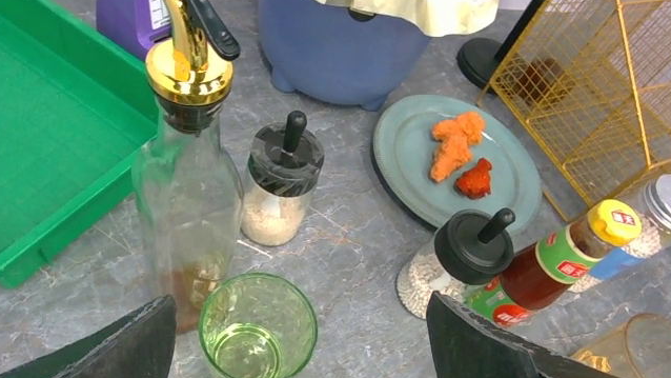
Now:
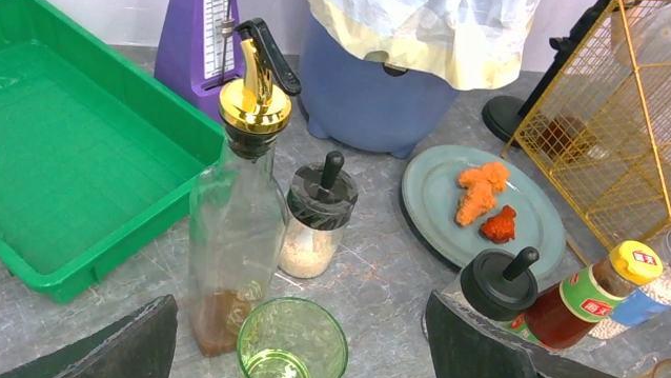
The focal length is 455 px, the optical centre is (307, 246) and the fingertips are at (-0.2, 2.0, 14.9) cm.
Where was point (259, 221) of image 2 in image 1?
[210, 199]
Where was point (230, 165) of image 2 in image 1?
[171, 140]
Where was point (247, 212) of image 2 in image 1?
[195, 189]
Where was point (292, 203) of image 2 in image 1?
[254, 169]
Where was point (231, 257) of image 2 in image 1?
[184, 237]
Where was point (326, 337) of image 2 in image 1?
[296, 310]
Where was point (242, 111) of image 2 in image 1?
[174, 79]
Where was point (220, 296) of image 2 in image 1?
[178, 274]
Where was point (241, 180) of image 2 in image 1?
[184, 156]
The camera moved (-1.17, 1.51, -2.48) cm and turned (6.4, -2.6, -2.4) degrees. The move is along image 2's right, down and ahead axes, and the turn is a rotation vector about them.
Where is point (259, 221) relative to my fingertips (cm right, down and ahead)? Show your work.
In image 1: (210, 199)
Lens distortion: small
Corrected for the turn = (210, 199) rotated by (-6.4, 2.6, 2.4) degrees = (233, 247)
Parallax in x = 233 − 259 = -26 px
Pixels from centre = 233 − 307 = -74 px
Depth = (focal length × move right − pixels from centre × move ahead) / parallax = (455 × (-1.17) − (-74) × (-2.48)) / (-26) = (-532.35 − 183.52) / (-26) = -715.87 / (-26) = 27.5 cm
Right of the camera = (x − centre x) × depth / focal length = (259 − 307) × 27.5 / 455 = -2.9 cm
Down from the camera = (y − centre y) × depth / focal length = (221 − 246) × 27.5 / 455 = -1.5 cm
Offset = (right, down, depth) − fingertips = (-2.9, -1.5, 27.5) − (-0.2, 2.0, 14.9) = (-2.7, -3.5, 12.6) cm
Is that point where the fingertips would close? no
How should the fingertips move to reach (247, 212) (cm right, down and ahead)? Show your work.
In image 1: (195, 189)
Lens distortion: small
Corrected for the turn = (195, 189) rotated by (-6.4, 2.6, 2.4) degrees = (219, 236)
Parallax in x = 219 − 247 = -28 px
Pixels from centre = 219 − 307 = -88 px
Depth = (focal length × move right − pixels from centre × move ahead) / parallax = (455 × (-1.17) − (-88) × (-2.48)) / (-28) = (-532.35 − 218.24) / (-28) = -750.59 / (-28) = 26.8 cm
Right of the camera = (x − centre x) × depth / focal length = (247 − 307) × 26.8 / 455 = -3.5 cm
Down from the camera = (y − centre y) × depth / focal length = (212 − 246) × 26.8 / 455 = -2.0 cm
Offset = (right, down, depth) − fingertips = (-3.5, -2.0, 26.8) − (-0.2, 2.0, 14.9) = (-3.3, -4.0, 11.9) cm
Is that point where the fingertips would close? no
